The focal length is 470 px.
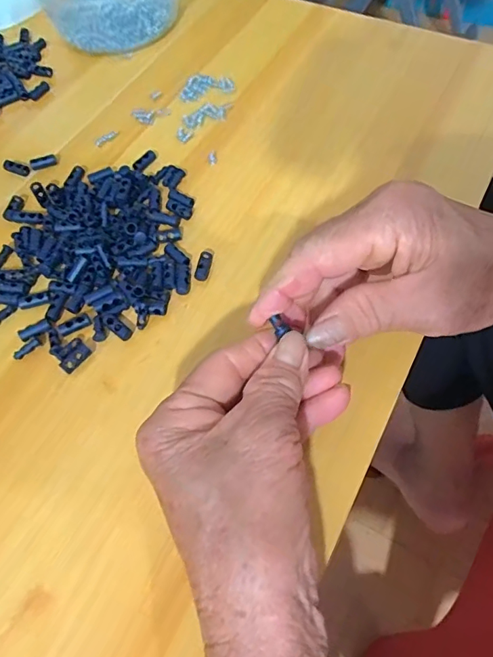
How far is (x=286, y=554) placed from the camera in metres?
0.16

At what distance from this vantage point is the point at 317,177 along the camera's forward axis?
325 millimetres

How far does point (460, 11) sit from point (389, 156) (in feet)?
4.38

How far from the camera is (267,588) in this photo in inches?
5.96

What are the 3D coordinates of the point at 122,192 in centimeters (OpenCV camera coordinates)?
(-8.5, -9.3, 31.8)

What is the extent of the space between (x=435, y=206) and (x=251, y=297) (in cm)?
12.0

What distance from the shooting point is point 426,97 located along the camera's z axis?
1.197 feet

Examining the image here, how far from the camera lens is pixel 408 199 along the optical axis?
0.631 feet

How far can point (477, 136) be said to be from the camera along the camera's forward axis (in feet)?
1.14

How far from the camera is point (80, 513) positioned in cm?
23.3

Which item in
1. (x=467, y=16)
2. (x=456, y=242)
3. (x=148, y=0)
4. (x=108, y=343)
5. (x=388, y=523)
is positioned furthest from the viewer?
(x=467, y=16)

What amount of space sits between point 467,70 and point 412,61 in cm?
4.5

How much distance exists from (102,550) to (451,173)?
0.33m

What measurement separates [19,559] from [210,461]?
0.412 ft

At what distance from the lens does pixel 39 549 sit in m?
0.23

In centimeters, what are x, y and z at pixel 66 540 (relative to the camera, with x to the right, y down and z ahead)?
(-8.8, 10.3, 22.7)

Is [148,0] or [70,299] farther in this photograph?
[148,0]

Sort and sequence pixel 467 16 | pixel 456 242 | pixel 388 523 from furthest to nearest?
pixel 467 16
pixel 388 523
pixel 456 242

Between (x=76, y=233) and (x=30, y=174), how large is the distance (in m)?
0.08

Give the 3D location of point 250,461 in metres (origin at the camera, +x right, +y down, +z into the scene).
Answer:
(0.001, 0.048, 0.168)

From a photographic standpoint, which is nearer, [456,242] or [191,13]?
[456,242]

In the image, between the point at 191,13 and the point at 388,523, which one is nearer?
the point at 191,13

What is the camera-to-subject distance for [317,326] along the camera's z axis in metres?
0.21
